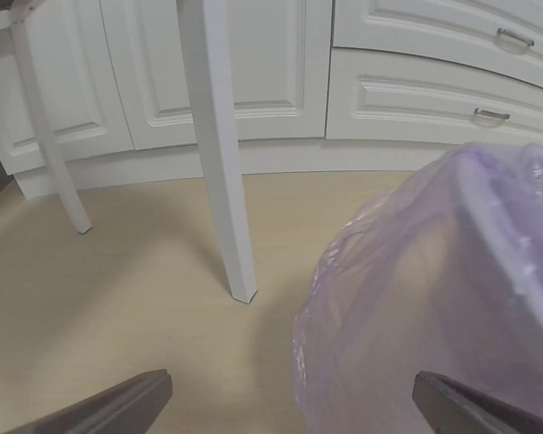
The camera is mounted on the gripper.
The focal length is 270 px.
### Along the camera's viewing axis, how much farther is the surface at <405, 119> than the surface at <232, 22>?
4.3 inches

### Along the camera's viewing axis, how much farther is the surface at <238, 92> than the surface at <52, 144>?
4.8 inches

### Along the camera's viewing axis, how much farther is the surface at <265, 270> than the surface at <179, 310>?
2.0 inches

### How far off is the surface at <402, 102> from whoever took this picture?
19.6 inches

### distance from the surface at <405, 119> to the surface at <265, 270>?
17.1 inches

